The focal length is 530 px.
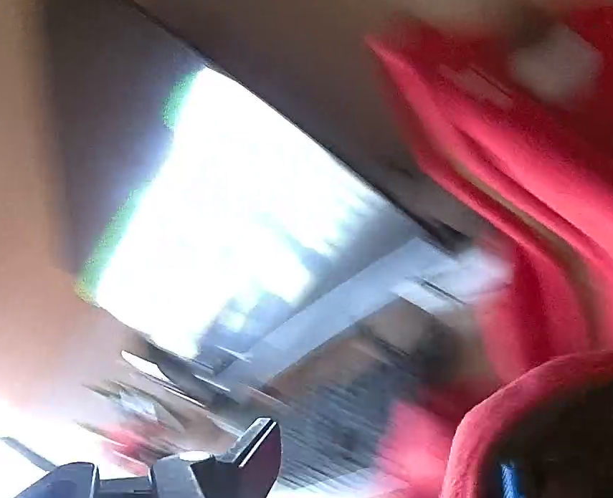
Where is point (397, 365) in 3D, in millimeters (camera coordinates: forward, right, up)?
(455, 77, -99)

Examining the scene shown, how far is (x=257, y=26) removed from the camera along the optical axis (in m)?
0.446

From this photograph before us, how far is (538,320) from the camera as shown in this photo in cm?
28.2

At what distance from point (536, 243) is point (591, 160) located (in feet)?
0.293

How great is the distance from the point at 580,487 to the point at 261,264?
45.9cm

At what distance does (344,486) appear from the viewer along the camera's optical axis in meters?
0.468

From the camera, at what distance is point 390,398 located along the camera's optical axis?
0.445m

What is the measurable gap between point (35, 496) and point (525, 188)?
219 mm

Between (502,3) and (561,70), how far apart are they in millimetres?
127

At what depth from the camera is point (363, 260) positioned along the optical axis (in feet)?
1.407

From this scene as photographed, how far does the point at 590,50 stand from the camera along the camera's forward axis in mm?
221

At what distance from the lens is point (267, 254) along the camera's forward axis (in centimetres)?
50.2

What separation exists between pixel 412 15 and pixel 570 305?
232 millimetres

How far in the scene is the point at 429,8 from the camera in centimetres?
35.5

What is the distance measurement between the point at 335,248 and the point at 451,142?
0.197 meters

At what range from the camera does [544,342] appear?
0.275 meters

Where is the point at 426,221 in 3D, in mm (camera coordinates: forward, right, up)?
(367, 81, 19)

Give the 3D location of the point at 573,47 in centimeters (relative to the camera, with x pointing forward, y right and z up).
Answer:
(22.5, 12.2, 9.9)
